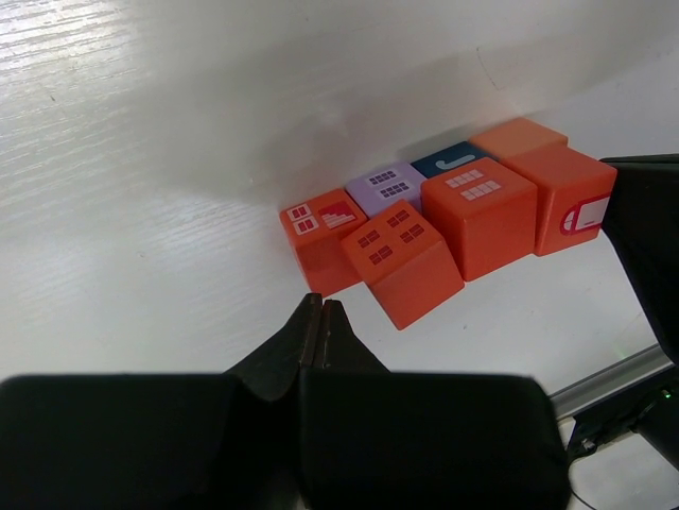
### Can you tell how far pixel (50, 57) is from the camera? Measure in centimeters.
12.3cm

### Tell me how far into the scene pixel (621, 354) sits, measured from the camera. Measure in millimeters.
366mm

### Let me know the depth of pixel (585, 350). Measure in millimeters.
338mm

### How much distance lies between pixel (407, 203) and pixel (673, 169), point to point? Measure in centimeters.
8.4cm

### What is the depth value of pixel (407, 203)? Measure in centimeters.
15.4cm

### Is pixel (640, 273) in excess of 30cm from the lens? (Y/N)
N

